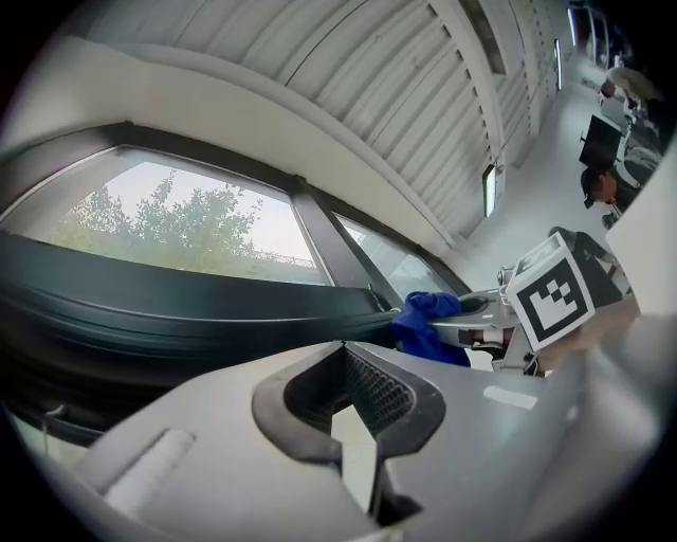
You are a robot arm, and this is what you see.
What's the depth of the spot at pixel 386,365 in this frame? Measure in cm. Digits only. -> 7
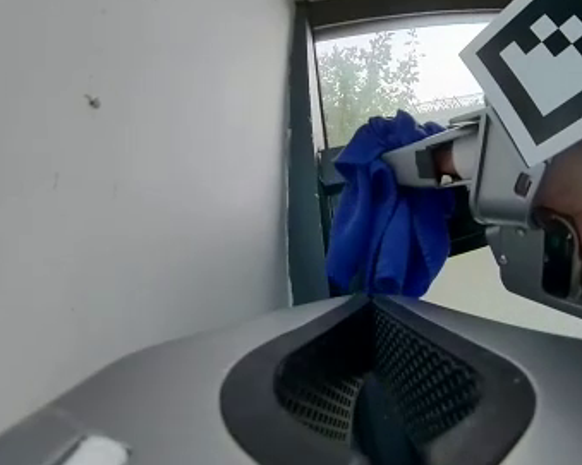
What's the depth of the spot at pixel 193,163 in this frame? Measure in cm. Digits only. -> 13
